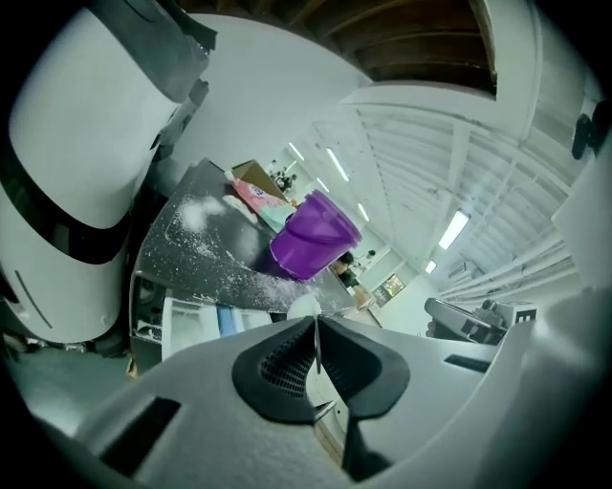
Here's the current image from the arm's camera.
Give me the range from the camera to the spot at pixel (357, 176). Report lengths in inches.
143.6 inches
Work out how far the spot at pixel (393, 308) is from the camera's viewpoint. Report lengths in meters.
4.691 meters
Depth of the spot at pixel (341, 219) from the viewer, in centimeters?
26.0 centimeters
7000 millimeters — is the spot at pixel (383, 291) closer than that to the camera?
yes
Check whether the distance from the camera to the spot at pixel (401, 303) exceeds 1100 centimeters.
no
